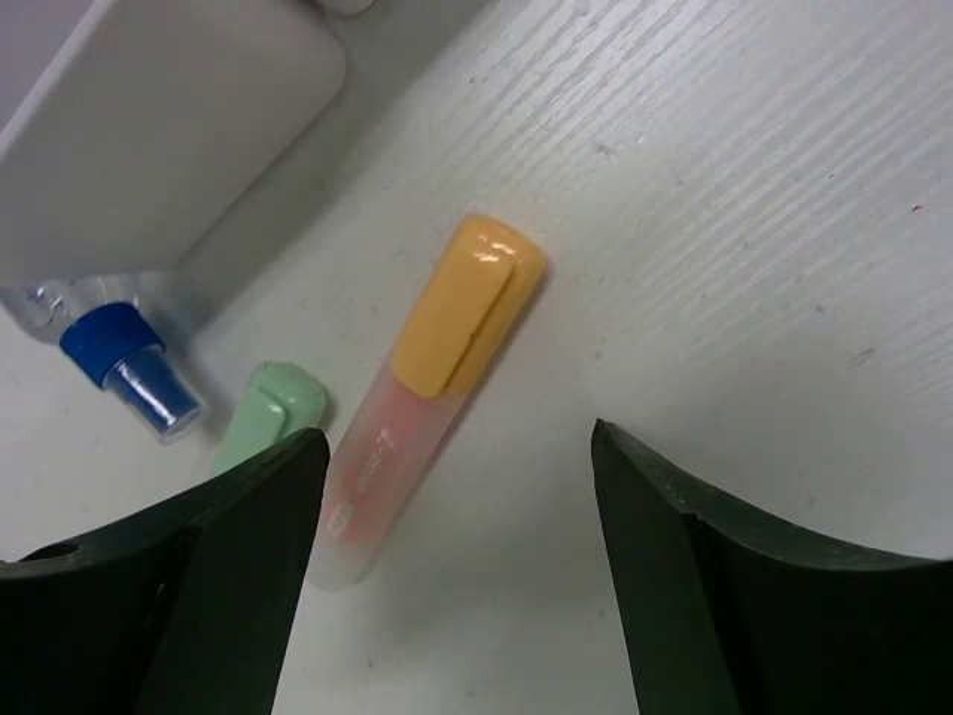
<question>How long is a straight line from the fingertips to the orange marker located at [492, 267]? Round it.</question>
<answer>4 cm</answer>
